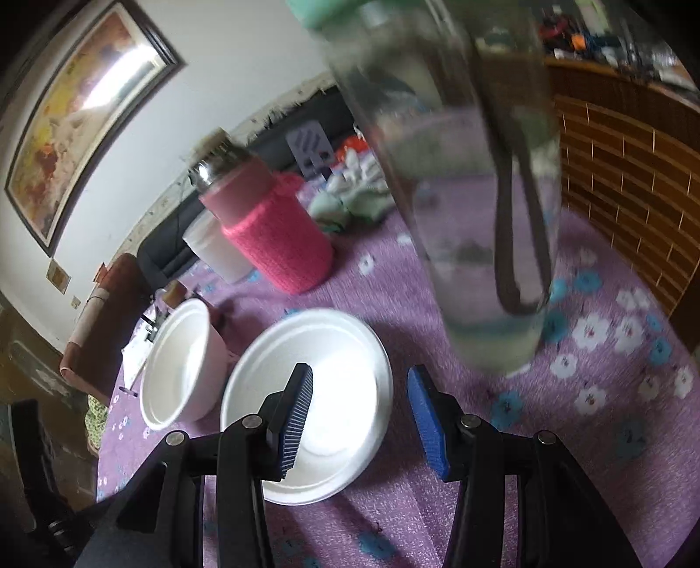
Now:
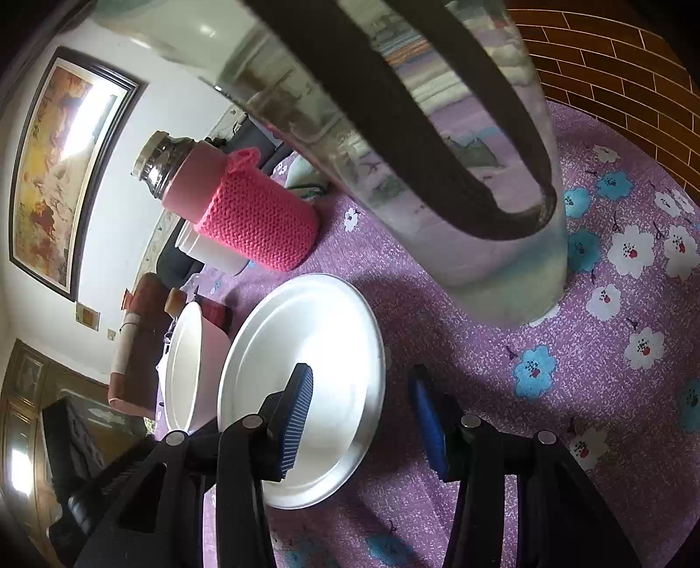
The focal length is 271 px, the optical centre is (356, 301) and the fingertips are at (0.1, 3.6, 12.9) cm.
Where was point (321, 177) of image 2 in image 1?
[346, 218]
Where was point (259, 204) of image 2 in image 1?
[293, 229]
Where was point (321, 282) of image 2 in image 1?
[337, 317]
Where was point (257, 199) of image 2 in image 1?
[293, 224]
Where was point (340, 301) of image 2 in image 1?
[353, 336]
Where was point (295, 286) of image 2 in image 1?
[312, 315]
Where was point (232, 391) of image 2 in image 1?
[237, 401]
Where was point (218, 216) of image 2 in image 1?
[255, 230]
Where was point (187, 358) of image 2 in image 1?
[173, 352]
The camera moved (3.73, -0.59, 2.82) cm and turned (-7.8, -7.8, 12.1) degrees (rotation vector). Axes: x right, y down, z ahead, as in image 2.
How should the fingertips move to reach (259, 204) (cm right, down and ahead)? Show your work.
Match in image 1: (293, 229)
Lens distortion: too large to triangulate
Estimated depth ≈ 19.8 cm
Right of the camera ≈ -7.8 cm
Down from the camera ≈ -7.9 cm
From the fingertips = (right, down, depth) - fingertips = (-7.8, -7.9, 19.8) - (0.1, 3.6, 12.9) = (-7.9, -11.5, 6.9) cm
Is that point where the fingertips would close? no
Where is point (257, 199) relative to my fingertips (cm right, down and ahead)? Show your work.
Match in image 1: (293, 224)
Lens distortion: too large to triangulate
Estimated depth ≈ 19.5 cm
Right of the camera ≈ -8.0 cm
Down from the camera ≈ -8.2 cm
From the fingertips = (right, down, depth) - fingertips = (-8.0, -8.2, 19.5) - (0.1, 3.6, 12.9) = (-8.1, -11.8, 6.6) cm
Is that point where the fingertips would close? no
